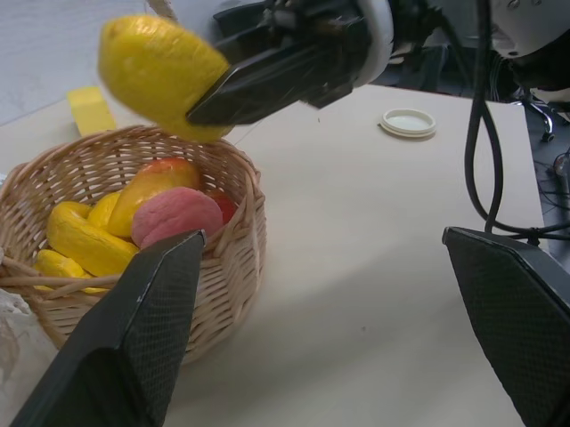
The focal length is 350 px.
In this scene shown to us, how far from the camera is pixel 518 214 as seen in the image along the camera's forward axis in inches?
14.13

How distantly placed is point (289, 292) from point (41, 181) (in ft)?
0.708

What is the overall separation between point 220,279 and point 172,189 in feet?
0.298

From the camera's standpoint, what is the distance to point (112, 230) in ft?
0.851

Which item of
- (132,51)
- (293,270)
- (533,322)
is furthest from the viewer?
(293,270)

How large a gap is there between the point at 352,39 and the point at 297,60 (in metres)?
0.029

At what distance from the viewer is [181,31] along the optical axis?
0.431ft

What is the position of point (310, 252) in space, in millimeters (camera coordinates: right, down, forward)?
(23, 33, 318)

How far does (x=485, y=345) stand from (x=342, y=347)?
0.177m

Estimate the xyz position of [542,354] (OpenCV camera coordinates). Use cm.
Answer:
(4.7, 2.6, 6.4)

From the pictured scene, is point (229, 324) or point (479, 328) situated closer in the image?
point (479, 328)

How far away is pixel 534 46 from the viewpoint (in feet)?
0.700

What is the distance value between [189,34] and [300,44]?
0.047 metres

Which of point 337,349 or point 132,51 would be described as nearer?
point 132,51

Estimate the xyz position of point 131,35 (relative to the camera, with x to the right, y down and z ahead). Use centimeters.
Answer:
(-5.6, -6.5, 12.5)

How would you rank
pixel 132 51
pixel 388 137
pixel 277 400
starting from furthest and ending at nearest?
1. pixel 388 137
2. pixel 277 400
3. pixel 132 51

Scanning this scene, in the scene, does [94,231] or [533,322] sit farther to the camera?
[94,231]

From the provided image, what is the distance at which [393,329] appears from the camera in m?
0.258

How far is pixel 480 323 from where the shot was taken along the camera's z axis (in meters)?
0.084

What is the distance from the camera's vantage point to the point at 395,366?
0.237 m

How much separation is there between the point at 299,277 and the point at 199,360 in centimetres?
10.2

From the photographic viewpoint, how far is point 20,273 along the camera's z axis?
0.168 meters

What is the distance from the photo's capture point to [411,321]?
0.863 feet
